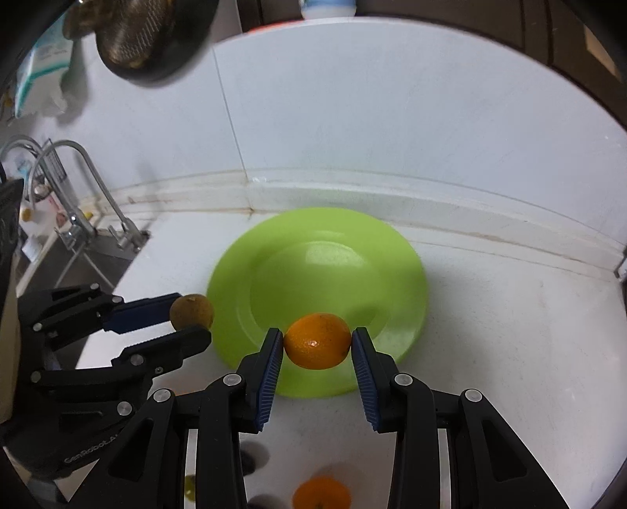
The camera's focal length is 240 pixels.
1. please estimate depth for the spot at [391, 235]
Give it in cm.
In camera coordinates, the spot at [391, 235] has a depth of 25.6 cm.
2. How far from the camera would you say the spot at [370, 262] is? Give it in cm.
From the lens, the spot at [370, 262] is about 25.1 cm away.
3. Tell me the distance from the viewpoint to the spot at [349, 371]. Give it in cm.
Along the camera's viewing axis, the spot at [349, 371] is 17.7 cm out.
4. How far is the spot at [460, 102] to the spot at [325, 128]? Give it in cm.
The segment joining the spot at [460, 102] and the spot at [325, 128] has a length of 15.2 cm.
